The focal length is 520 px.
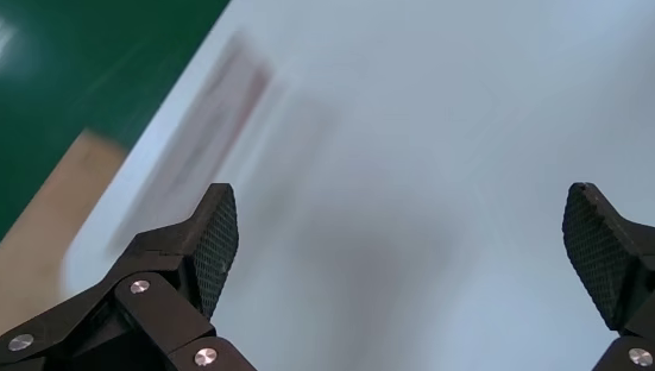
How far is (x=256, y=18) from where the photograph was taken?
45.4 cm

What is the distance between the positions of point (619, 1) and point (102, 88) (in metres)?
0.463

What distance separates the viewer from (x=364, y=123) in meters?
0.427

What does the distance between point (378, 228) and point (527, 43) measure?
0.208 metres

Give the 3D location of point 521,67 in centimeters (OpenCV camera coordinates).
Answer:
(16.6, -10.1, 43.0)

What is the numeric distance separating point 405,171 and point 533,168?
0.104 m

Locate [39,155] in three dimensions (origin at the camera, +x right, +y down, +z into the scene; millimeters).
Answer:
(-245, -26, 454)

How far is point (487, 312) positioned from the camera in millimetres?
390

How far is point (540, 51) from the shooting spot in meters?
0.432

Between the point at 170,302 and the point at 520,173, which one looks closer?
the point at 170,302

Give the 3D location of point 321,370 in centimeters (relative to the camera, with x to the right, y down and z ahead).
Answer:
(-0.4, 13.7, 38.9)

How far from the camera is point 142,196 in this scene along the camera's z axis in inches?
16.54

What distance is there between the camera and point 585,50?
430 millimetres

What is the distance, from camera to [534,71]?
0.429 metres

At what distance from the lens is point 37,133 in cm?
45.8

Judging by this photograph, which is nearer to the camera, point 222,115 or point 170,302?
point 170,302

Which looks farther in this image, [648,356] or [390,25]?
[390,25]

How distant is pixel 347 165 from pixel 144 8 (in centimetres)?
24.0

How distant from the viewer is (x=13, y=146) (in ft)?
1.497

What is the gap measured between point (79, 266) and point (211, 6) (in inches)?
9.83

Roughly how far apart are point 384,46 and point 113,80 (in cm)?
24.0
